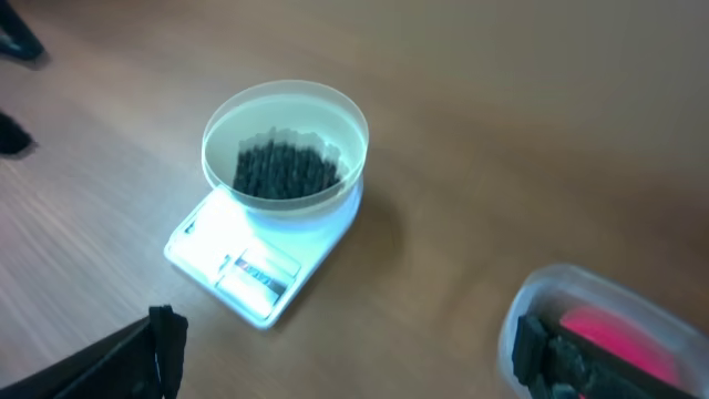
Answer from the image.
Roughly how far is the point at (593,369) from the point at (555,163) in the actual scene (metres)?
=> roughly 0.487 m
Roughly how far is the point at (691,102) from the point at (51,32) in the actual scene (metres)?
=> roughly 0.985 m
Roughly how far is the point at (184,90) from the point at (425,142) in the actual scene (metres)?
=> roughly 0.377 m
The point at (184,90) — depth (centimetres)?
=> Looks like 55.4 cm.
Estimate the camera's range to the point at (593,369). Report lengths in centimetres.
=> Depth: 6.9 cm.
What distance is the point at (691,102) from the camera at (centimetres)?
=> Looks like 43.4 cm.
